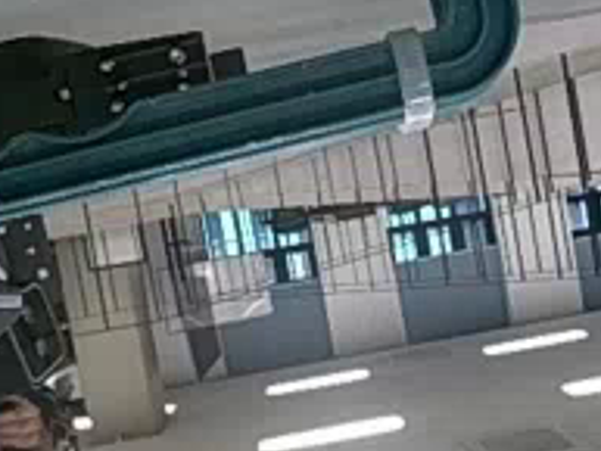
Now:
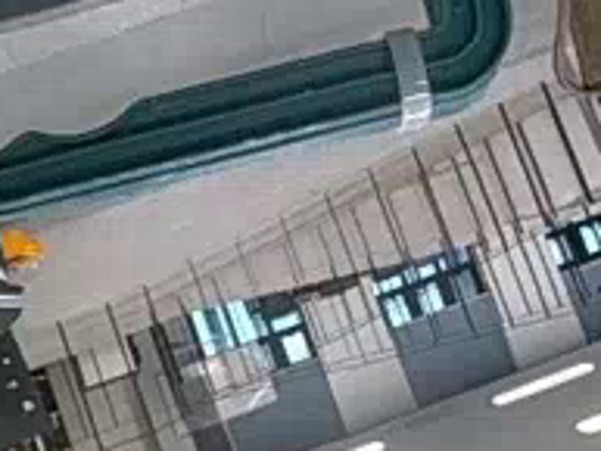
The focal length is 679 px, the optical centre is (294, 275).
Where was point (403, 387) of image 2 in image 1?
[397, 321]
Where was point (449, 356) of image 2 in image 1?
[448, 299]
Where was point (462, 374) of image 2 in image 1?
[457, 319]
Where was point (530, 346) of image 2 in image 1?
[528, 304]
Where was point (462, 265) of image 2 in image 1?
[479, 213]
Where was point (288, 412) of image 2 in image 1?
[281, 326]
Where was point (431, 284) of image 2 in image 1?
[445, 226]
